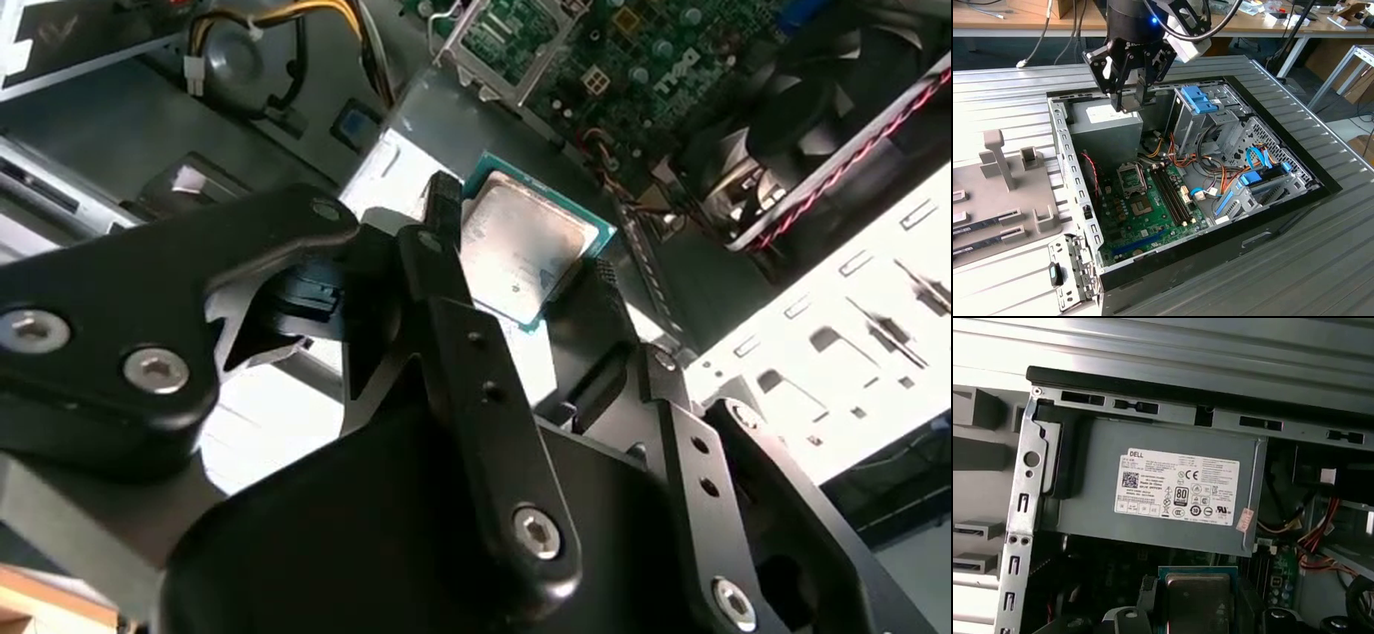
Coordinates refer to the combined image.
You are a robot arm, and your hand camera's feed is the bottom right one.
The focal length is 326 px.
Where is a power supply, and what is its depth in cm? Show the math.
Location: (1161, 481)
Edges: (1068, 471), (1259, 497)
Size in the image = sqrt((1259 - 1068)^2 + (497 - 471)^2) = 193 px
Physical size ≈ 12.4 cm
Depth = focal length * physical size / size in the image = 326 * 12.4 / 193 = 20.9 cm
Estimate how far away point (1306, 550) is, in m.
0.32
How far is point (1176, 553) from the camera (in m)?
0.35
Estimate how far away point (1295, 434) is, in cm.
20.5
